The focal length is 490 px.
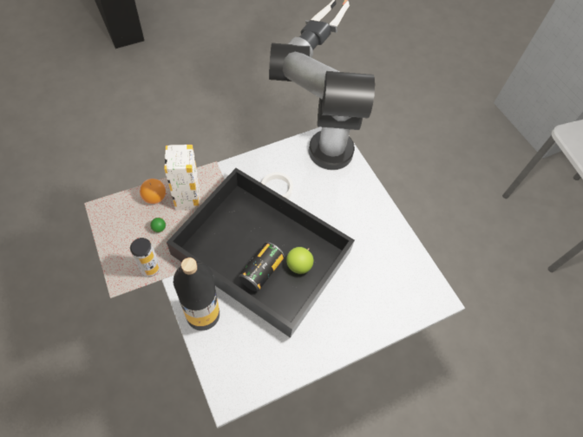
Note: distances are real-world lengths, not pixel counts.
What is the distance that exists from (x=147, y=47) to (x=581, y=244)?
2.262 m

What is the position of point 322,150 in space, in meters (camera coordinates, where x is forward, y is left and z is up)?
(1.500, -0.094, 0.208)

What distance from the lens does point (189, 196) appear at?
135.0 centimetres

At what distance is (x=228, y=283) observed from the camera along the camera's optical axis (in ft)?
4.034

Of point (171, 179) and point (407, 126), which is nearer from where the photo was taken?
point (171, 179)

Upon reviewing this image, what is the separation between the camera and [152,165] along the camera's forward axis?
2.251 meters

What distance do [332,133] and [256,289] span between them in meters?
0.497

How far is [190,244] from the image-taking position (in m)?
1.355

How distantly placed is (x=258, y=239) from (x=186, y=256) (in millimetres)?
217

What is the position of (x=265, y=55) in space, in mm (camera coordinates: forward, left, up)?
(2654, 139, 886)

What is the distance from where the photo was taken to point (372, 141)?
2.399m

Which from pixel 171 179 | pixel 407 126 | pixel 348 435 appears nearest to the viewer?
pixel 171 179

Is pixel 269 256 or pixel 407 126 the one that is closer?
pixel 269 256

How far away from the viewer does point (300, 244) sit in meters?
1.378

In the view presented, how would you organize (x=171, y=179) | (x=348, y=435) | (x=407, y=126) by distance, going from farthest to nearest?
(x=407, y=126) → (x=348, y=435) → (x=171, y=179)

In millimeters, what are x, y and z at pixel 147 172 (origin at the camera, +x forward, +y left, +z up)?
(2230, 660, 213)

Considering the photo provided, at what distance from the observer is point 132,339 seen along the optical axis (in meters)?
1.847

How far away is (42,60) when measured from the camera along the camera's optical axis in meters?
2.538

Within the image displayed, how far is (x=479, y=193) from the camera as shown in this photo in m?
2.284

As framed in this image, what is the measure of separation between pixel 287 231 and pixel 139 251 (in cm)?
41.8

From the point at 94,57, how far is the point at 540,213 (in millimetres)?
2348

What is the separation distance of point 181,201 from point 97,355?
825 millimetres
